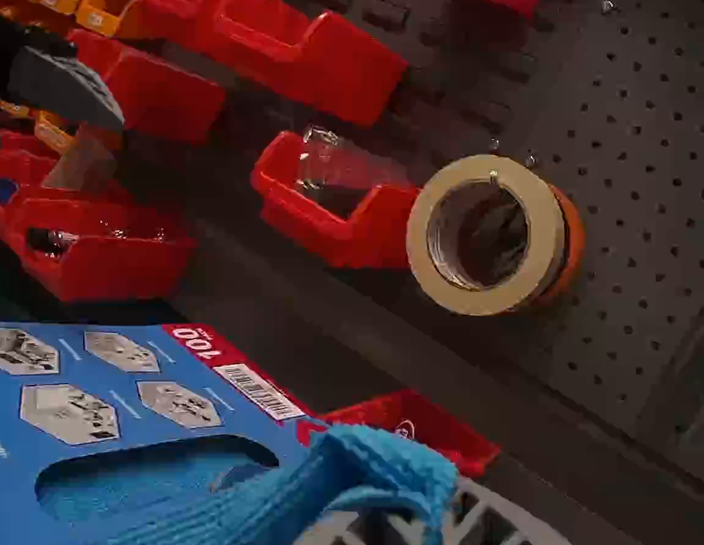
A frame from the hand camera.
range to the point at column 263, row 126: 27in.
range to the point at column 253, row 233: 27in.
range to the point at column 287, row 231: 19in.
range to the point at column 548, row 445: 20in.
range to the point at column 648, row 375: 18in.
